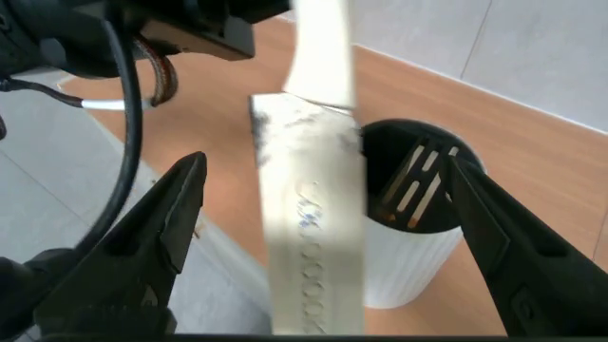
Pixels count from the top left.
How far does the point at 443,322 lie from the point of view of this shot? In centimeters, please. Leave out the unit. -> 40.6
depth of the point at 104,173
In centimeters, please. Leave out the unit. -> 104.5
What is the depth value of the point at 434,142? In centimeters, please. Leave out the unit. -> 33.1
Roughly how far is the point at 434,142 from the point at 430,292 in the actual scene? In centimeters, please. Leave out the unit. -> 22.7
